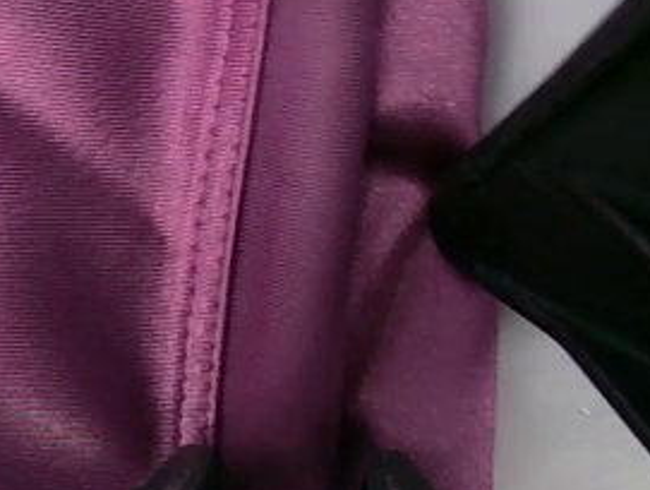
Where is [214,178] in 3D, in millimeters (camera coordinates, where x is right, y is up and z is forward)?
(-16, 9, 137)

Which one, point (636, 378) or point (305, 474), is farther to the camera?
point (305, 474)

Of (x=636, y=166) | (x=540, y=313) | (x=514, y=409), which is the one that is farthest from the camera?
(x=514, y=409)

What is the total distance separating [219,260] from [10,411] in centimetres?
3.8

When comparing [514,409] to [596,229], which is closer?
[596,229]

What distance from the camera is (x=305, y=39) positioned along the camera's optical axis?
0.444 ft

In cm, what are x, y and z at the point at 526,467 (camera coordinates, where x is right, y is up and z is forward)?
(3.5, -3.8, 15.8)

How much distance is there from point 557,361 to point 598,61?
6.9 cm

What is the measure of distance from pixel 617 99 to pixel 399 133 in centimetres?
4.5

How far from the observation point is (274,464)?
0.141m

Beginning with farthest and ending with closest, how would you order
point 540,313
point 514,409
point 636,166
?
1. point 514,409
2. point 540,313
3. point 636,166

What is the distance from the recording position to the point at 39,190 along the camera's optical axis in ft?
0.450

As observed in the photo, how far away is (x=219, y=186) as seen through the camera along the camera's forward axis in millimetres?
137

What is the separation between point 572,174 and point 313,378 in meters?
0.050

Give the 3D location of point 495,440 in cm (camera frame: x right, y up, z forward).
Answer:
(2.9, -3.3, 15.7)

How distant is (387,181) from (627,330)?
4.6 cm

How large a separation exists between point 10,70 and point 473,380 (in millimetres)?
83

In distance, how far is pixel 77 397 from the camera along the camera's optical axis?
14.0 centimetres

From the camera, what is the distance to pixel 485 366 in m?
0.149

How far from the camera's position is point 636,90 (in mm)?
98

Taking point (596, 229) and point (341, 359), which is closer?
point (596, 229)

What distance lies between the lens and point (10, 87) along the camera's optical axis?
5.34 inches

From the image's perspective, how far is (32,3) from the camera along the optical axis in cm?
13.5
